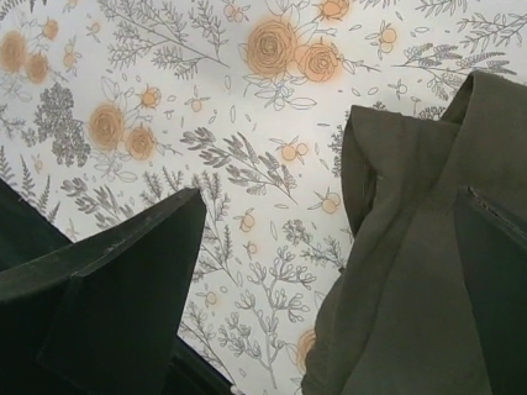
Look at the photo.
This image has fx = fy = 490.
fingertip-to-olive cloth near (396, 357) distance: 0.16m.
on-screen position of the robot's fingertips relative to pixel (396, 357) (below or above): Above.
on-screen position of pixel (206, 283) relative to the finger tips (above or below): Below.
